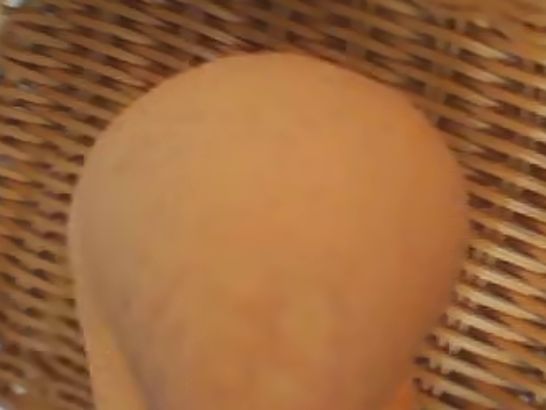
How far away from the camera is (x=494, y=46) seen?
18.7 centimetres

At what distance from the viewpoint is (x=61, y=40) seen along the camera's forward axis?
0.720 ft

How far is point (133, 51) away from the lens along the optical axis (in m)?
0.214

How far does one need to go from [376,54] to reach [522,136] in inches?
1.48

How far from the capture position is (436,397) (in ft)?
0.625

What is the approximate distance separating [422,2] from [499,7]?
0.019 meters

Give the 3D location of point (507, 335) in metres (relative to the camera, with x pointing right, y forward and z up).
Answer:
(0.051, 0.186, -0.029)

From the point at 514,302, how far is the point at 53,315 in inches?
4.59

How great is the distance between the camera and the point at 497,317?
18.7 cm

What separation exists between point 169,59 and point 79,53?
0.026 metres

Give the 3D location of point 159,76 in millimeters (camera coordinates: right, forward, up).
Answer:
(-29, 211, 33)

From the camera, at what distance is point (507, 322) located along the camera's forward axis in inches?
7.33

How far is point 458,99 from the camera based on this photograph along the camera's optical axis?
0.190 metres

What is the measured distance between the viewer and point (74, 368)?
219 millimetres

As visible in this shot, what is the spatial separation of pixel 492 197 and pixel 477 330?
30 mm

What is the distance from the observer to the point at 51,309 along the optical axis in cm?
22.1

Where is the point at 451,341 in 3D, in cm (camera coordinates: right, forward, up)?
(4.0, 18.9, -3.0)
